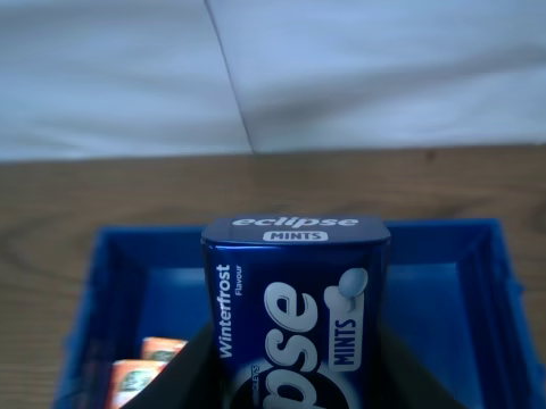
Operator: Is the dark blue mint tin @ (295,295) more distant from the camera than 20 centimetres? True or false?
Robot: False.
Operator: Judging from the image, how far is the orange candies @ (142,369) from the dark blue mint tin @ (295,295)? Report lengths in cm. Reply in plain English.
Robot: The distance is about 26.7 centimetres.
Operator: Camera distance of the tray @ (433,231)? Report lengths in cm. Reply in plain English.
Robot: About 27.0 centimetres.
Operator: Tell me the distance from the camera to the orange candies @ (142,369). Report lengths in cm. Reply in plain English.
Robot: Roughly 28.5 centimetres.
Operator: How much larger is the depth of the spot at (265,138) than that of the spot at (114,241)? Report lengths in cm. Reply in plain English.
Robot: It's 7.5 centimetres farther away.
Operator: Which would the camera see as farther away: the spot at (388,359) or the spot at (290,172)? Reply in plain English.
Robot: The spot at (290,172) sits farther back.
Operator: Give the 3D distance separating the spot at (92,43) and the spot at (386,80). Report lengths in cm. Reply in plain English.
Robot: About 22.2 centimetres, straight-line.
